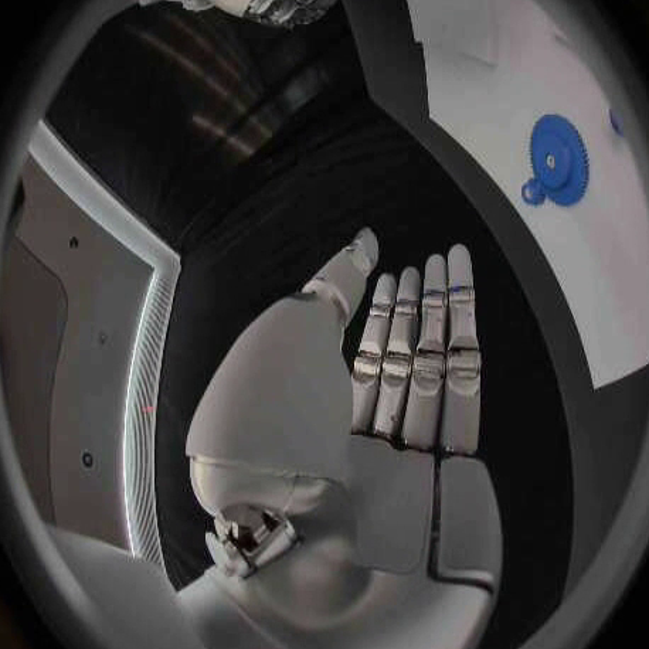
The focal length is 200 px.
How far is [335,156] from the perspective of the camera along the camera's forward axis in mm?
905

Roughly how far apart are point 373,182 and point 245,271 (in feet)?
2.313

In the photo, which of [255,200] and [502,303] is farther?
[255,200]

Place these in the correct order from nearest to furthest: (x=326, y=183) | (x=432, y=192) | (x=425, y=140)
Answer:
(x=425, y=140)
(x=432, y=192)
(x=326, y=183)

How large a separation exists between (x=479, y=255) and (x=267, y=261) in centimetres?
85.1

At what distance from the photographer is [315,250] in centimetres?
76.9

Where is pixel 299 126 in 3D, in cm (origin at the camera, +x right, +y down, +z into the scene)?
(-16.5, -99.1, 95.8)

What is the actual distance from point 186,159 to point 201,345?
978 mm

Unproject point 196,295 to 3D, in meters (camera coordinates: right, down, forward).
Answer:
(-0.837, -0.149, 1.091)

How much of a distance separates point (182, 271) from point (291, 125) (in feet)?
4.006

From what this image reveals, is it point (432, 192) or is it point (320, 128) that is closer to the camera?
point (432, 192)

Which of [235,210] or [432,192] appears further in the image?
[235,210]

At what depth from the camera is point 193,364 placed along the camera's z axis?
2.999 feet

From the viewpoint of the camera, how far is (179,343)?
104.2 cm

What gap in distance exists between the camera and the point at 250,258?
936 millimetres

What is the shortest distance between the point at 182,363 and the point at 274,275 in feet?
2.451

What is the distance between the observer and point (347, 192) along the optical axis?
0.791 m

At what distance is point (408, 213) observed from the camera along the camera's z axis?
2.097 ft

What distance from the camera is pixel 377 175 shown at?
75.3cm

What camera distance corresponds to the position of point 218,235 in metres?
1.177

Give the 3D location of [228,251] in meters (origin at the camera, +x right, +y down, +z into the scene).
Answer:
(-0.582, -0.352, 1.054)

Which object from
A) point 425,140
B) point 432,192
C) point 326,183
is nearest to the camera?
point 425,140

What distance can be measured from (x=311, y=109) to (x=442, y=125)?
1.104 m
